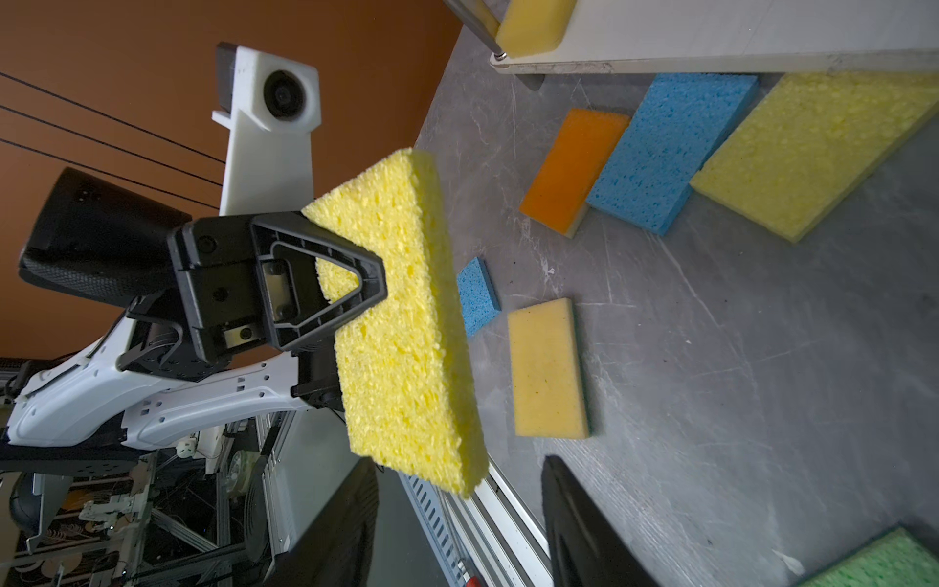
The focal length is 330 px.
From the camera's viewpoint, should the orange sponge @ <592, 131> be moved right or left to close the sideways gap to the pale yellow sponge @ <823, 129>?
Right.
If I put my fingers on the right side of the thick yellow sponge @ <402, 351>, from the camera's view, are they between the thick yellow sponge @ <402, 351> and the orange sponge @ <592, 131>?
Yes.
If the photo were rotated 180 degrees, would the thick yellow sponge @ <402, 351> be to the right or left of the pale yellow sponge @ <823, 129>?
Right.
